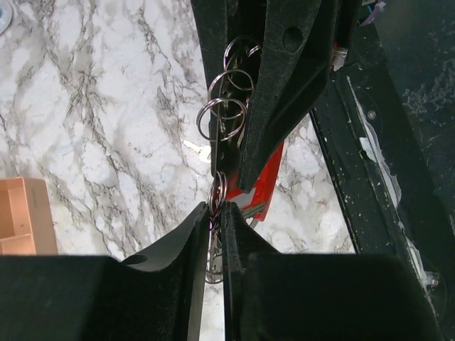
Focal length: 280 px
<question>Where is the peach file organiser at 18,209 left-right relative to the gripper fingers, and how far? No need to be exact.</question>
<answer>Left: 32 centimetres</answer>
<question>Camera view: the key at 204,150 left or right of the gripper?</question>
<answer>Left</answer>
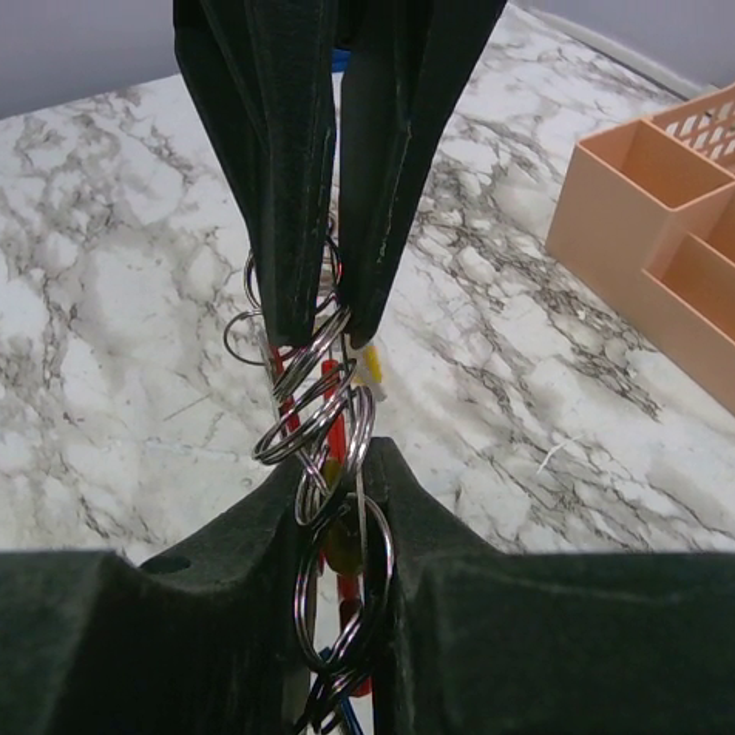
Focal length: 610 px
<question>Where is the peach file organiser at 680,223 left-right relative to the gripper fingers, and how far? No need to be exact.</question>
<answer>Right: 20 centimetres</answer>
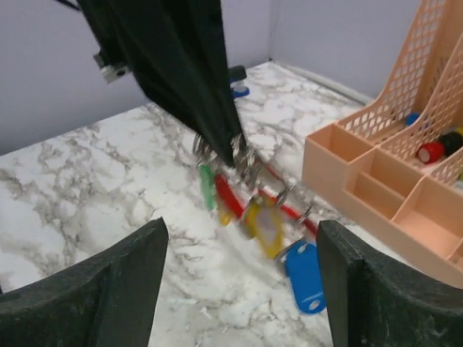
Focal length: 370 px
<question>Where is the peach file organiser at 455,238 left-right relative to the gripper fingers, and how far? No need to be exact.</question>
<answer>Right: 27 centimetres</answer>
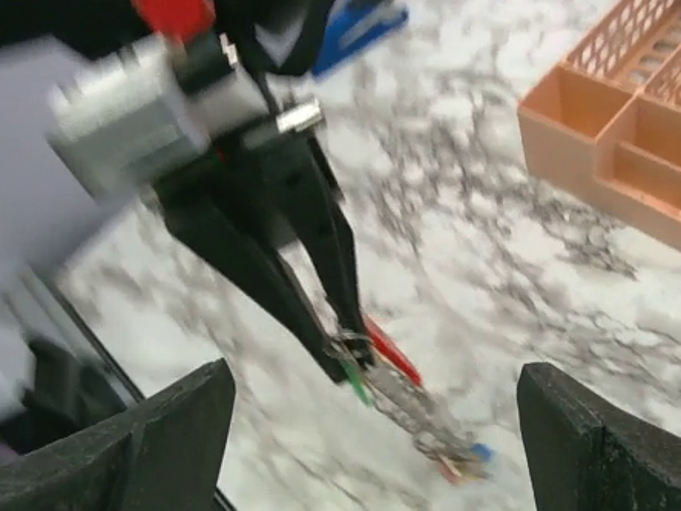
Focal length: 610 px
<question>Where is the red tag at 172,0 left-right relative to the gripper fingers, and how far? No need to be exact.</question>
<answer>Left: 6 centimetres</answer>
